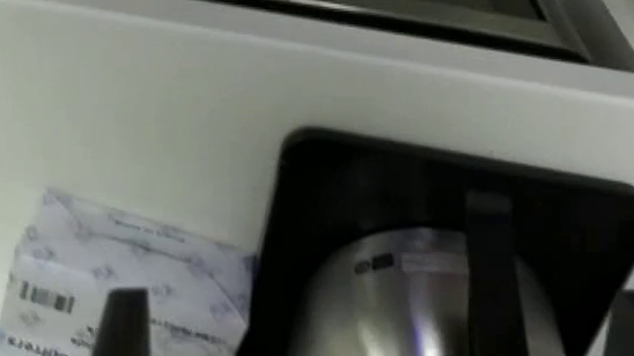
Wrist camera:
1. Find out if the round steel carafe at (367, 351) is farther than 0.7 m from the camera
no
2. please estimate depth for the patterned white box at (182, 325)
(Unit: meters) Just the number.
0.494
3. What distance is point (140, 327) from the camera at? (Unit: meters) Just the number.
0.137
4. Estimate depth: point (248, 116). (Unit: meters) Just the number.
0.489
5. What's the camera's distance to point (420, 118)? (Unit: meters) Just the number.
0.487
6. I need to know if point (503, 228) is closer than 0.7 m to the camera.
yes
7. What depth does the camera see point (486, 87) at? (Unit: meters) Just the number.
0.476
